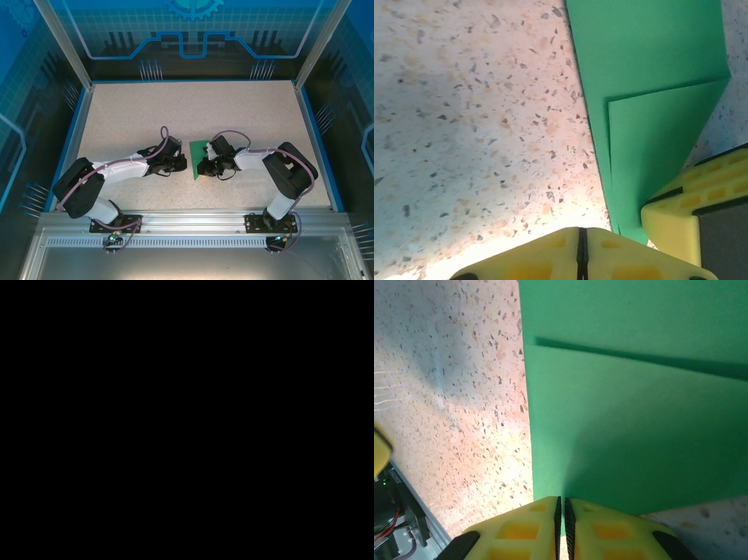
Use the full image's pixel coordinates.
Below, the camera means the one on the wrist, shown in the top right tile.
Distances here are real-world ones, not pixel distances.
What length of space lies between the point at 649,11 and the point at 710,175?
8.6cm

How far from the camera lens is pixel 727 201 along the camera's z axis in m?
0.114

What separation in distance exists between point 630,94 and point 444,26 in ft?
0.285

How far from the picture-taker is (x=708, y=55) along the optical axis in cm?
16.8

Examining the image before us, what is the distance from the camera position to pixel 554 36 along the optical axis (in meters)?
0.129

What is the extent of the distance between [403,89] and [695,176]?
13.8 centimetres

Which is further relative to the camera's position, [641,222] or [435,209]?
[641,222]

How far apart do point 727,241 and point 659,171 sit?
5.3cm

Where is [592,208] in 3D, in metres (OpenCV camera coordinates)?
(0.015, 0.032, 0.146)

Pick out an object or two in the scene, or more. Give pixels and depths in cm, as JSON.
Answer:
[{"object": "paper", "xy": [650, 60], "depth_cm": 15.1}]

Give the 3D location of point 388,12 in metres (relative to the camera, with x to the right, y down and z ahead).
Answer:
(-0.058, -0.043, 0.105)

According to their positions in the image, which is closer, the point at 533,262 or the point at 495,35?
the point at 533,262

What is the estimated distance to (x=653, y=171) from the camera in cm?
15.8

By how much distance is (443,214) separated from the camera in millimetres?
119

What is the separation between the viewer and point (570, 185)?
0.458ft

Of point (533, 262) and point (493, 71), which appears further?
point (493, 71)

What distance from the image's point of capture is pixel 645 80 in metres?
0.151

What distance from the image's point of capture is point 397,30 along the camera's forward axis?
106mm
